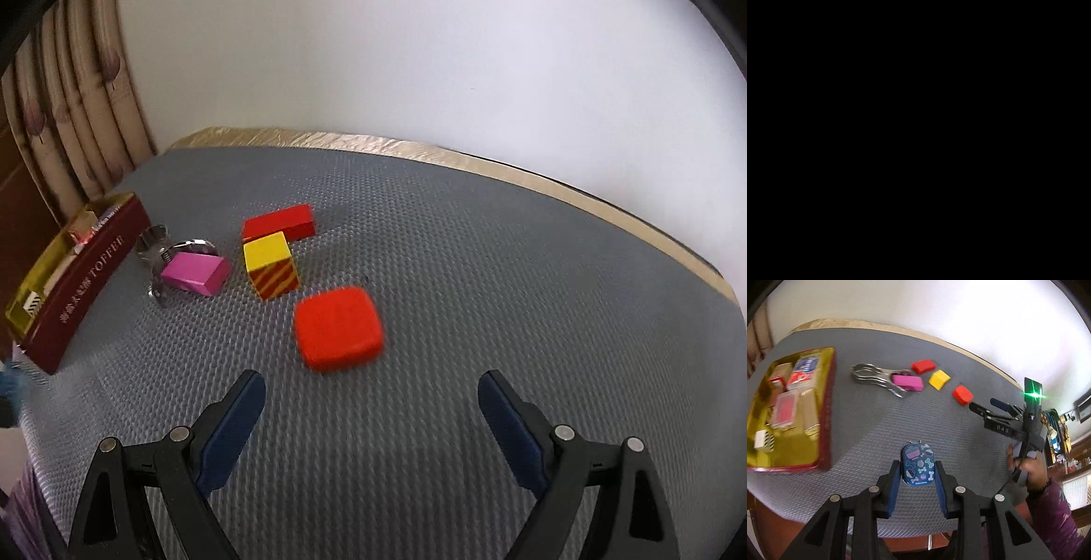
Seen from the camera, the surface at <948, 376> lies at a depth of twenty-seven centimetres.
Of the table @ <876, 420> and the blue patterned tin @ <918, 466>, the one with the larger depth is the table.
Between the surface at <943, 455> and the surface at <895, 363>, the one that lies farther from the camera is the surface at <895, 363>.
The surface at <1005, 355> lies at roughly forty-five centimetres from the camera.
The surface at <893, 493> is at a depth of eight centimetres.
